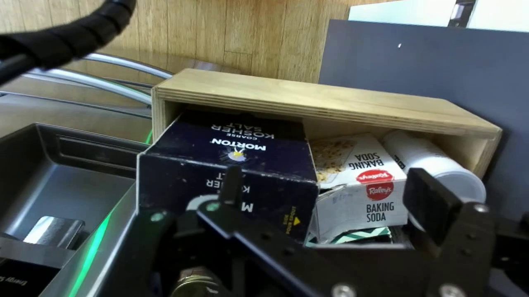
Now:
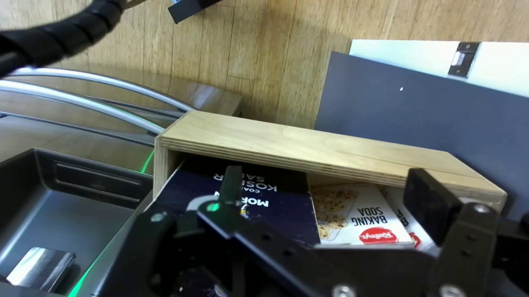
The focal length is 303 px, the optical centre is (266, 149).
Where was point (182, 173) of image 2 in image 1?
[180, 124]
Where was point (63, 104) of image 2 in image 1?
[62, 82]
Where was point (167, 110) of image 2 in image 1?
hidden
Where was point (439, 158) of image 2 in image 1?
[436, 104]
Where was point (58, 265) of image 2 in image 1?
[68, 232]
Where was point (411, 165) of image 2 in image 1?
[408, 109]
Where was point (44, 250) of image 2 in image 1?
[53, 218]
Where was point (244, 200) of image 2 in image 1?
[242, 146]
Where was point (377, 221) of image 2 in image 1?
[373, 164]
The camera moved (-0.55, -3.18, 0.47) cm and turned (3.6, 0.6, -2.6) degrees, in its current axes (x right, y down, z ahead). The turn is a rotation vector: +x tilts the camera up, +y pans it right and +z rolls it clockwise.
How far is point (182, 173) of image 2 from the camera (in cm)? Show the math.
In image 1: (180, 124)
Lens distortion: small
Corrected for the turn = (180, 124) rotated by (-3.6, -0.6, 2.6) degrees = (178, 139)
Disparity in y = 139 - 173 = -34 px
Pixels from centre = 139 - 149 = -10 px
Depth = (focal length * move down - pixels from centre * move ahead) / disparity = (303 * (-3.18) - (-10) * 0.47) / (-34) = (-963.54 - (-4.7)) / (-34) = -958.84 / (-34) = 28.2 cm
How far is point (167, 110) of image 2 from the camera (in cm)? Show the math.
In image 1: hidden, so can't triangulate
Estimated depth ≈ 97.5 cm
